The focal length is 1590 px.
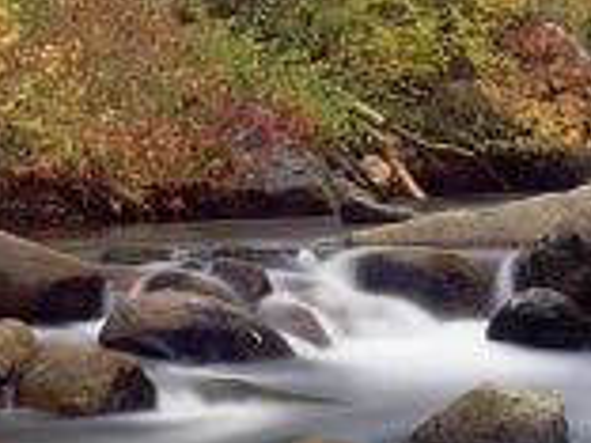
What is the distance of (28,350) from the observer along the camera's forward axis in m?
9.69

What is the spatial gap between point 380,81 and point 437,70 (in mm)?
1017

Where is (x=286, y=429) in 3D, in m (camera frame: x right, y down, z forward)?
(-0.07, 1.21, 9.45)

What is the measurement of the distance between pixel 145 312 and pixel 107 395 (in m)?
1.47

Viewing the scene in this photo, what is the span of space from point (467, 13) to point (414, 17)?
1.25m

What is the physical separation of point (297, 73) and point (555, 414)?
12118 mm

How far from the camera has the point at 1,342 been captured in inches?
382

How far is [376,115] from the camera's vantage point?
2075 centimetres

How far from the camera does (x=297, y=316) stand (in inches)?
468

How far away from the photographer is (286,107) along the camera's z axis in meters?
19.4

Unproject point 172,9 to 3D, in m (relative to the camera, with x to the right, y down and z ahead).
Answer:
(-1.48, -2.53, 19.21)

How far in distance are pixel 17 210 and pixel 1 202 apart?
172 millimetres

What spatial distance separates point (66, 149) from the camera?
52.8 feet

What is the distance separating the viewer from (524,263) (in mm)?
12444

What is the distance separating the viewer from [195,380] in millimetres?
10132

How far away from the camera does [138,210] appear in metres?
17.0

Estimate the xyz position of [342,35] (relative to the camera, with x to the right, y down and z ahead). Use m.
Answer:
(0.54, -2.41, 21.47)

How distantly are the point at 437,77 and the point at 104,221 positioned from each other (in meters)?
7.18
